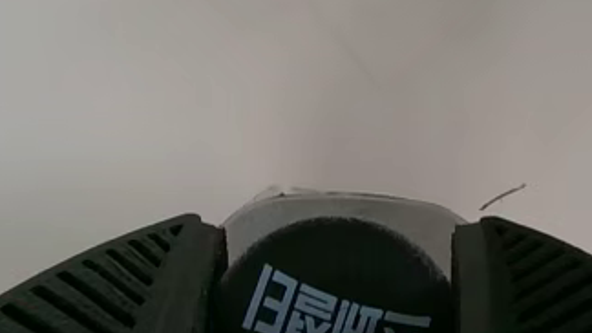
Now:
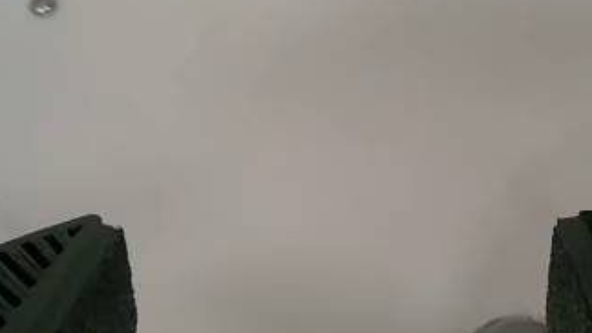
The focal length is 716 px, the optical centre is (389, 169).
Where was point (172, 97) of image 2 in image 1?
out of view
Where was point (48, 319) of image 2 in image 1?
on the gripper
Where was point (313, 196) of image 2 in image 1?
[90, 103]
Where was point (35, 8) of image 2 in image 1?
out of view
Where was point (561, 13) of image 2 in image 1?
out of view
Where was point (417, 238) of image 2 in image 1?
[225, 128]
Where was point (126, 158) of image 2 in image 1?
out of view
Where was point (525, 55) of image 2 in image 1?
out of view
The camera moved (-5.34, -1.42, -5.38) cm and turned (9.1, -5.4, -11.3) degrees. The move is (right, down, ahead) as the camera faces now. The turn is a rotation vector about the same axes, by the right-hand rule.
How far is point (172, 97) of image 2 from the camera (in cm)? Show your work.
In image 1: out of view, so can't triangulate
Depth ≈ 37.3 cm
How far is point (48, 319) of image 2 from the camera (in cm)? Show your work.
In image 1: it moves with the camera, so can't triangulate
Depth ≈ 9.2 cm
